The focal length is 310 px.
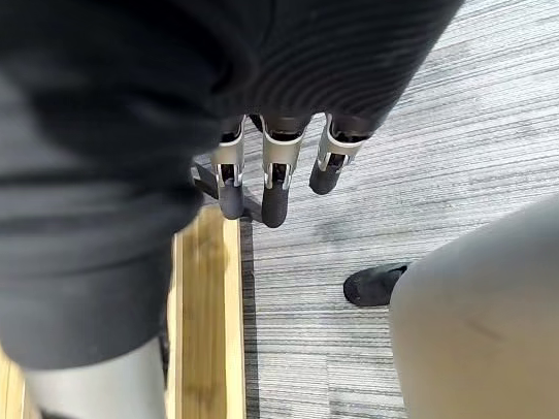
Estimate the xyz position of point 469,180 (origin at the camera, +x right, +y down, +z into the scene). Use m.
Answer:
(0.297, -0.045, 0.522)

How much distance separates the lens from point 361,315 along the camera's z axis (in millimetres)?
534

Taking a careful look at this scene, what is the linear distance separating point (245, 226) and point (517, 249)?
56.3 centimetres

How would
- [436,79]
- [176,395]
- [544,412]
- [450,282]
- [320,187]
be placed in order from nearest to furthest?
[544,412], [450,282], [320,187], [176,395], [436,79]

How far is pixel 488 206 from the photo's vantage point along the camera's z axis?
507mm

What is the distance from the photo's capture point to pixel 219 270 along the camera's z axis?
543 mm

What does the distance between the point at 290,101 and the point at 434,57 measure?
0.626 metres

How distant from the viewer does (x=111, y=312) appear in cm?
4.9

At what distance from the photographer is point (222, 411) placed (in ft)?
1.578

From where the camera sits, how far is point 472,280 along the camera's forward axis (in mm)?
124

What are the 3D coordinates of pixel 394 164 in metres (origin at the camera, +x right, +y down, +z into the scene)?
(0.198, -0.077, 0.569)

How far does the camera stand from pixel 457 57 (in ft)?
1.884

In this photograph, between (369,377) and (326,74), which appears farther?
(369,377)

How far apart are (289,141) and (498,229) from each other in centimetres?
8.9

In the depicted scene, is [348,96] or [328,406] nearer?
[348,96]

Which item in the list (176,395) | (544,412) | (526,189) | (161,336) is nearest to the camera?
(161,336)

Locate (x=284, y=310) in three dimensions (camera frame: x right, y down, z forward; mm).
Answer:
(8, 192, 586)

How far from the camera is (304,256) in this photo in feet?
1.946

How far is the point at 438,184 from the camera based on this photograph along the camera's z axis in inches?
21.09

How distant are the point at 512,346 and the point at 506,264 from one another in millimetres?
28

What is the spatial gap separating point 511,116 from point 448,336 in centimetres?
53.0

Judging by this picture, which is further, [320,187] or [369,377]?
[369,377]

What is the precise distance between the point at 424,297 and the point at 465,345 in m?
0.028
